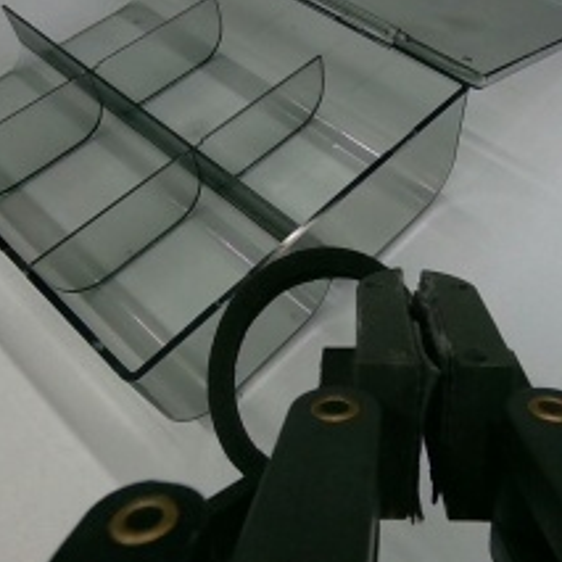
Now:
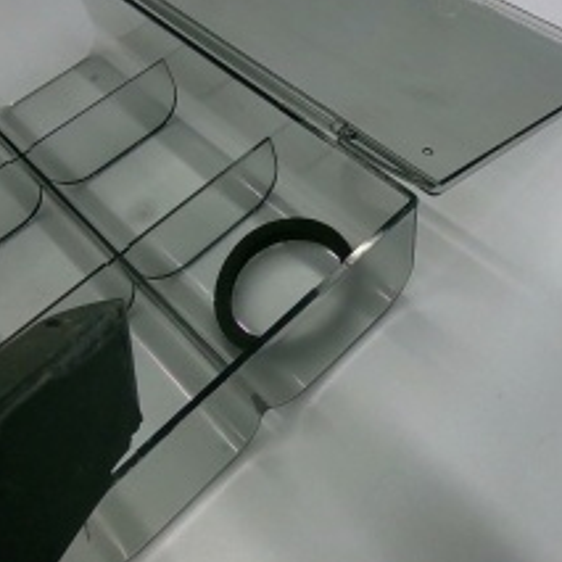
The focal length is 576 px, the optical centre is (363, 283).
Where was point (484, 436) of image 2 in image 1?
[523, 302]
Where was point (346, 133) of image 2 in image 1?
[401, 37]
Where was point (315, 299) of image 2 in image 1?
[389, 159]
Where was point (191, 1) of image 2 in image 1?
out of view
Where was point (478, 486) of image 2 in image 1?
[522, 341]
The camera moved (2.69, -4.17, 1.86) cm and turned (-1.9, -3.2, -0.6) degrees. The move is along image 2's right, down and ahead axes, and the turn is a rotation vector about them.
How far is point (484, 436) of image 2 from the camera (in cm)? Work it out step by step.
Match in image 1: (523, 302)
Lens distortion: small
With the camera's turn undone = (523, 302) rotated by (1.9, 3.2, 0.6) degrees = (558, 285)
Disparity in y = 285 − 436 = -151 px
Pixels from centre = 285 − 283 = 2 px
Depth = (focal length × move down − pixels from centre × move ahead) ÷ disparity = (576 × (-4.17) − 2 × 1.86) ÷ (-151) = (-2401.92 − 3.72) ÷ (-151) = -2405.64 ÷ (-151) = 15.9 cm
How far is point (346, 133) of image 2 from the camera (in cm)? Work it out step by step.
Match in image 1: (401, 37)
Lens distortion: small
With the camera's turn undone = (401, 37) rotated by (1.9, 3.2, 0.6) degrees = (437, 13)
Disparity in y = 13 − 133 = -120 px
Pixels from centre = 13 − 283 = -270 px
Depth = (focal length × move down − pixels from centre × move ahead) ÷ disparity = (576 × (-4.17) − (-270) × 1.86) ÷ (-120) = (-2401.92 − (-502.2)) ÷ (-120) = -1899.72 ÷ (-120) = 15.8 cm
